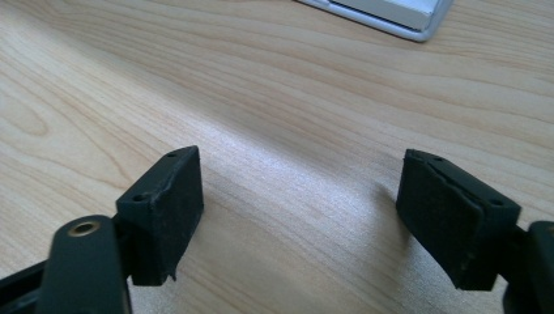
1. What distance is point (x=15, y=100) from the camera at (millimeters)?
128 mm.
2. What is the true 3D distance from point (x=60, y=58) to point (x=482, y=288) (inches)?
7.5 in.
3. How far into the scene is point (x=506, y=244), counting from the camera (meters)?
0.063 m.
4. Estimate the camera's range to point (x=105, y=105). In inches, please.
5.0 in.
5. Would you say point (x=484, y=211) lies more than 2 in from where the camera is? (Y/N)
Y.
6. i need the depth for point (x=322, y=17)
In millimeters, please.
154 mm.
